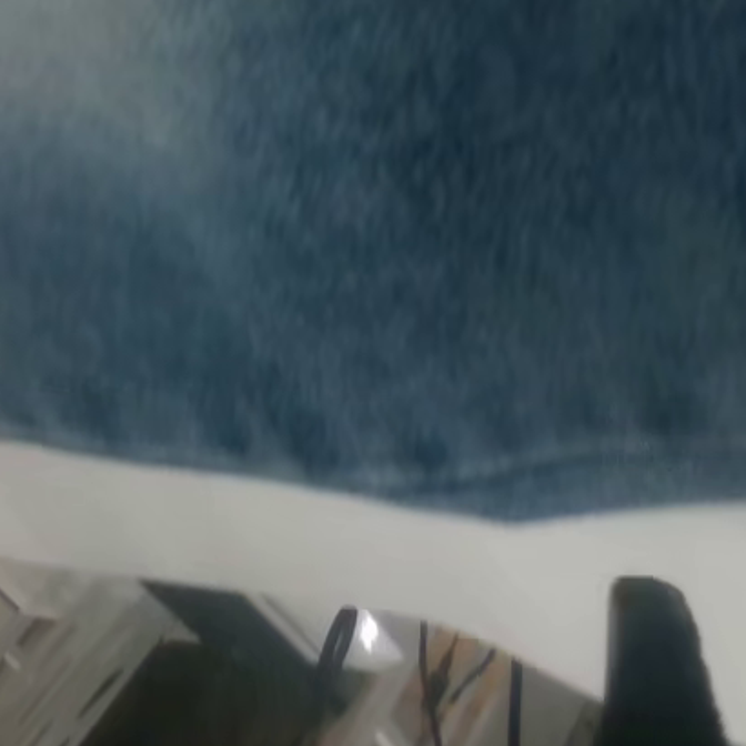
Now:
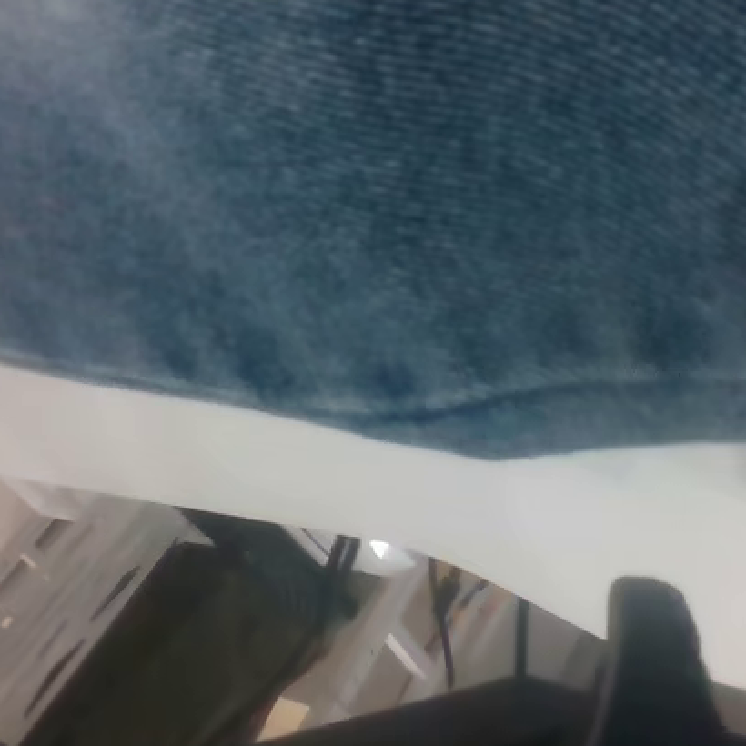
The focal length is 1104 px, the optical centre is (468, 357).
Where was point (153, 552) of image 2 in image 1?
[138, 650]
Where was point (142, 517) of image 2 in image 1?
[127, 615]
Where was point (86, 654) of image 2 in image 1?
out of view
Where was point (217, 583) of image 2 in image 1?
[203, 682]
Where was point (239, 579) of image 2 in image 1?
[225, 677]
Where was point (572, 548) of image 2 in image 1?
[574, 611]
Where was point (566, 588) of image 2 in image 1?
[569, 651]
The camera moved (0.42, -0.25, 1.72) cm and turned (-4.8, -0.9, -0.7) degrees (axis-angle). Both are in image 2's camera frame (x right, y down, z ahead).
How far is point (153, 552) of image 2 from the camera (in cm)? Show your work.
Match in image 1: (138, 650)
Lens distortion: small
Without the rotation = (138, 650) rotated by (4.8, 0.9, 0.7) degrees = (160, 548)
Disparity in x = 160 − 153 = 7 px, too small to triangulate
Estimated depth ≈ 135.8 cm
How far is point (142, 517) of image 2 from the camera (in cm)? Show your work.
Match in image 1: (127, 615)
Lens distortion: small
Without the rotation = (127, 615) rotated by (4.8, 0.9, 0.7) degrees = (149, 514)
Disparity in x = 149 − 142 = 7 px, too small to triangulate
Estimated depth ≈ 138.9 cm
